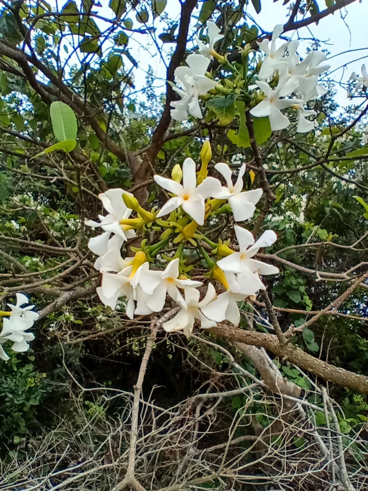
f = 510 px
Roughly how far is the white petal cluster at <288, 82> from the green leaf at <242, 125> in the actual scene in inches? No need to be exact. Reply in plain English.
Answer:
Taking depth into account, the white petal cluster at <288, 82> and the green leaf at <242, 125> are 4 in apart.
The white flower at <188, 192> — depth in inches? No need to be exact. Reply in plain English.
Answer:
The distance from the camera to the white flower at <188, 192> is 20 in.
Determine the distance from the green foliage at <63, 121> to the point at <124, 289>. In inches, please. No need to be exact. Reply in plain English.
Answer:
The straight-line distance between the green foliage at <63, 121> and the point at <124, 289> is 8 in.
Estimate the camera's range to the white petal cluster at <288, 82>. In inches, please. No need to be exact. Reply in plain English.
Answer:
The depth of the white petal cluster at <288, 82> is 23 in.
Find the distance between the point at <245, 200> and the white flower at <188, 192>. In inches, please. No need to be exact. Reply in plain English.
Answer:
The actual distance between the point at <245, 200> and the white flower at <188, 192> is close to 2 in.
Please report the distance between the lens and the yellow flower bud at <205, 161>. In inches, please. No need to be exact. Reply in plain English.
Answer:
The camera sees the yellow flower bud at <205, 161> at a depth of 22 in.
